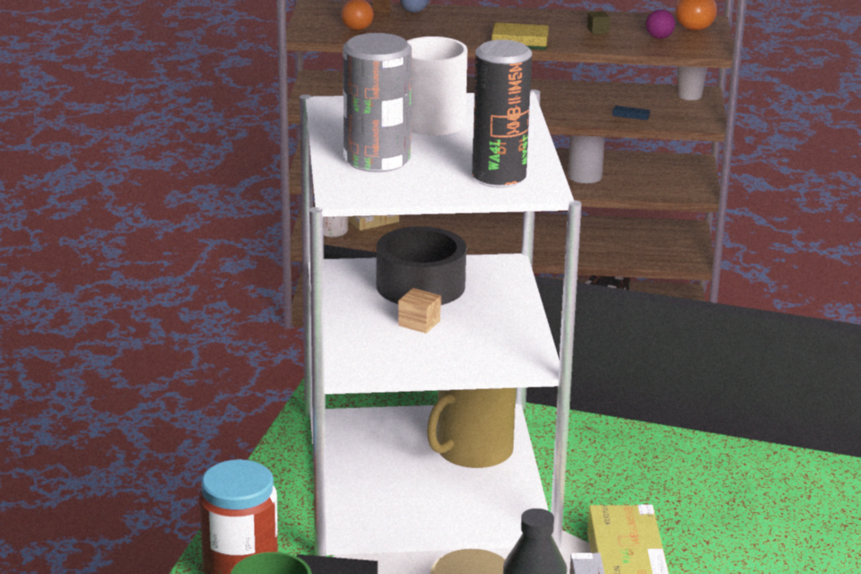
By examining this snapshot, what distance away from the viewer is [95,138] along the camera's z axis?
4.812m

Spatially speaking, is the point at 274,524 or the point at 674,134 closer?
the point at 274,524

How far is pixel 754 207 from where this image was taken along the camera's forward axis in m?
4.525

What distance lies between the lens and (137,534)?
3343 mm

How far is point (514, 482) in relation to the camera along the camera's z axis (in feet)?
6.941

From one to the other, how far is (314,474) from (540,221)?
7.081ft

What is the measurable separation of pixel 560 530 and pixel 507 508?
0.271 feet

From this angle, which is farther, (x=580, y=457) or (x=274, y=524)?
(x=580, y=457)

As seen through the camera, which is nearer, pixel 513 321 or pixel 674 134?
pixel 513 321

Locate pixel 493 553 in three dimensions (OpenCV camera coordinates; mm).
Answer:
(63, 268, 1953)

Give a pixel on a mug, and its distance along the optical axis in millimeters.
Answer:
(473, 426), 2115 millimeters

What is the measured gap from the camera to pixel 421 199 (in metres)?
1.842

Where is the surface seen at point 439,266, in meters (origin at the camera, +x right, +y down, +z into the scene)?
(0.009, -0.021, 2.039)

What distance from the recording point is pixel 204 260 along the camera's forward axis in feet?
13.931

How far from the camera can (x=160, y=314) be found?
4030 mm

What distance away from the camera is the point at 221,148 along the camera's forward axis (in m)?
4.772

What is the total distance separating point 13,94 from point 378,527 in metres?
3.270

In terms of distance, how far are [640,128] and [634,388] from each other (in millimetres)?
1538
